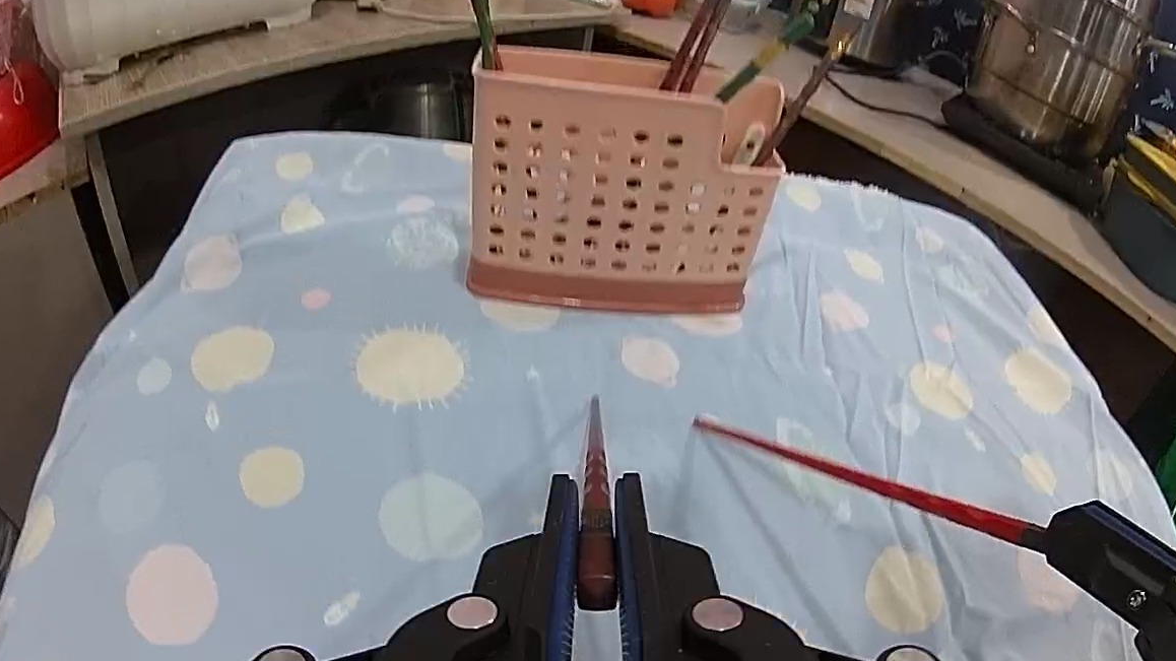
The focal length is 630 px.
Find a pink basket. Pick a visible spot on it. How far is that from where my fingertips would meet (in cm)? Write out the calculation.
Where the fingertips would meet: pixel (594, 492), depth: about 13.1 cm
Pink basket: pixel (607, 199), depth: about 35.6 cm
Ahead = object depth - fingertip depth = 35.6 - 13.1 = 22.5 cm
Right of the fingertips: about 0.7 cm
Down from the fingertips: about -11.0 cm
Straight-line distance = sqrt(ahead^2 + right^2 + down^2) = sqrt(22.5^2 + 0.7^2 + (-11.0)^2) = 25.1 cm
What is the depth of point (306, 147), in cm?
50.5
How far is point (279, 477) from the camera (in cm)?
26.9
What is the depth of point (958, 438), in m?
0.349
